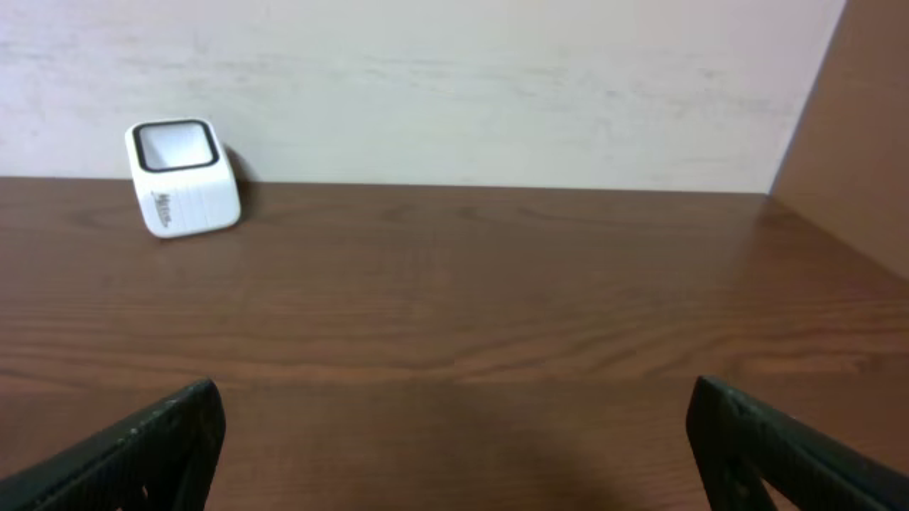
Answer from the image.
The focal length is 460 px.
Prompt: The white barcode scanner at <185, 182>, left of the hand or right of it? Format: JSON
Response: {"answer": "left"}

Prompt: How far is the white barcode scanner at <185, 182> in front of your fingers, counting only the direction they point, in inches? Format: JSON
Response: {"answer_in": 14.0}

